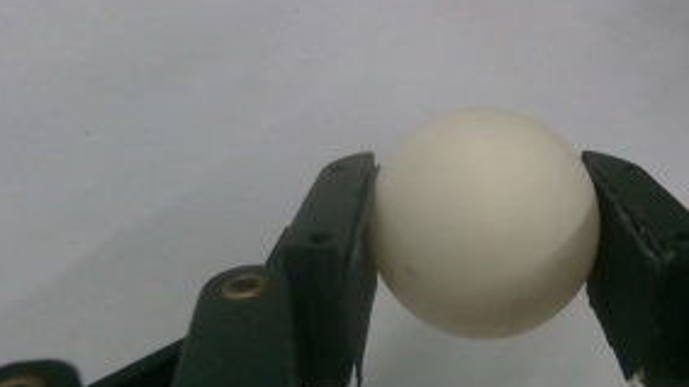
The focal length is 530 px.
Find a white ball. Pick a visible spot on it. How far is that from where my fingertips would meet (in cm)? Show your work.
Where the fingertips would meet: at (471, 198), depth ≈ 11.4 cm
White ball: at (485, 205), depth ≈ 7.2 cm
Forward = object depth - fingertip depth = 7.2 - 11.4 = -4.2 cm
Right of the fingertips ≈ -0.1 cm
Down from the fingertips ≈ -0.2 cm
Total distance = √(forward² + right² + down²) = √((-4.2)² + (-0.1)² + (-0.2)²) = 4.2 cm
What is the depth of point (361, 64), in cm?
21.1
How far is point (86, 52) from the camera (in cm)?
18.1
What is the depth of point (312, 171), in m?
0.180
